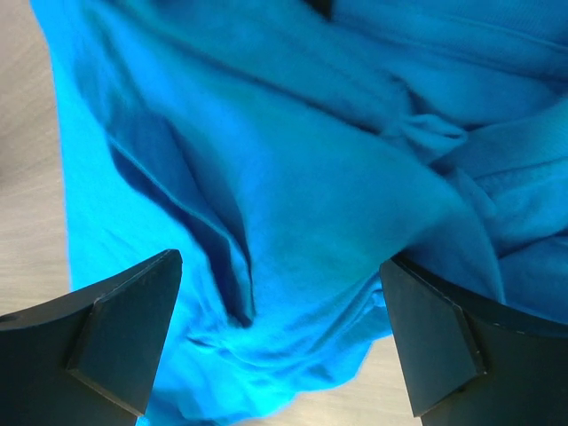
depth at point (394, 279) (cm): 12.9
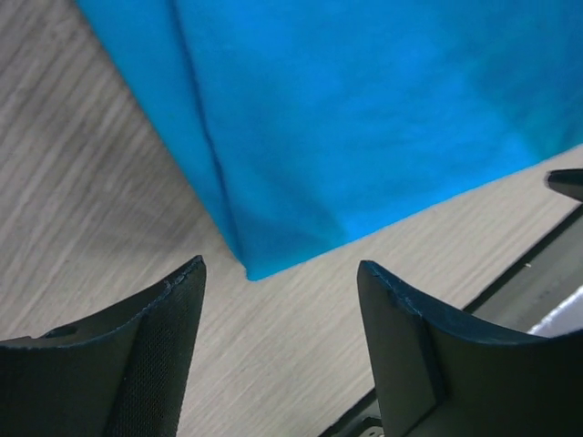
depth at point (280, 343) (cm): 21.7
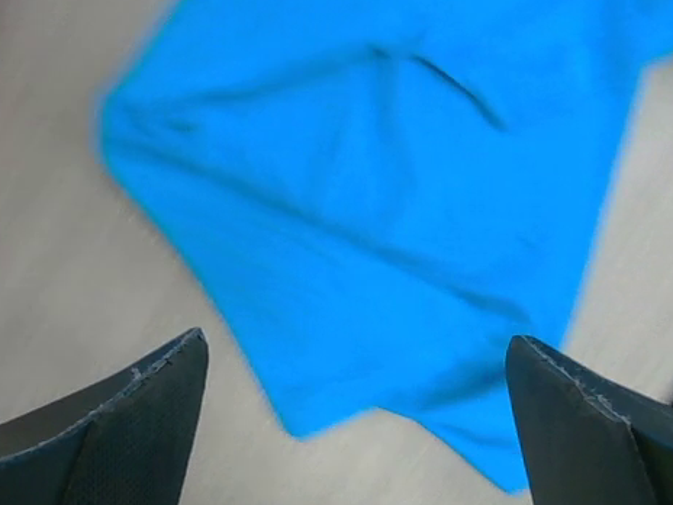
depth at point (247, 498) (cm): 37.2
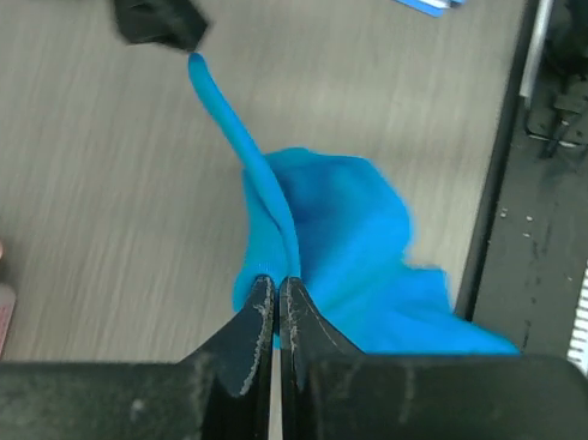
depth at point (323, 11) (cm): 55.3
